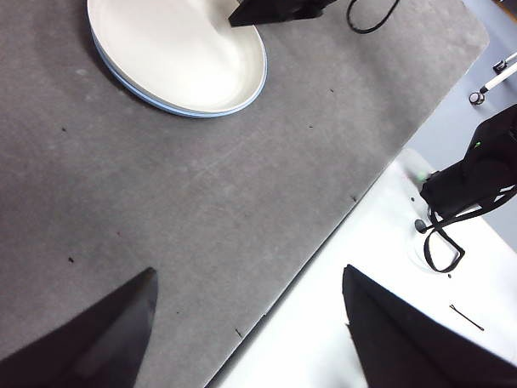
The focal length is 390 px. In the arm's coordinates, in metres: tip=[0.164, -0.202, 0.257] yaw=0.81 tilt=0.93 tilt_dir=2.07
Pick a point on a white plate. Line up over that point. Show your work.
White plate: pixel (166, 39)
Going straight down, the gripper lands at: (146, 354)
Error right in the picture ≈ -0.022 m, ignoring height (the point only appears right of the landing spot because of the viewpoint)
Error up in the picture ≈ 0.329 m
Picture right, in the arm's axes = (cos(yaw), sin(yaw)) = (cos(0.81), sin(0.81)) = (0.689, 0.724)
Picture up, in the arm's axes = (-sin(yaw), cos(yaw)) = (-0.724, 0.689)
Move = error right * picture right + error up * picture up = -0.022 * (0.689, 0.724) + 0.329 * (-0.724, 0.689) = (-0.253, 0.211) m
New position = tip + move = (0.164, -0.202) + (-0.253, 0.211) = (-0.089, 0.009) m
Distance to move = sqrt((-0.253)^2 + 0.211^2) = 0.329 m
Already lined up (within 0.02 m)? 0.329 >= 0.02, so no
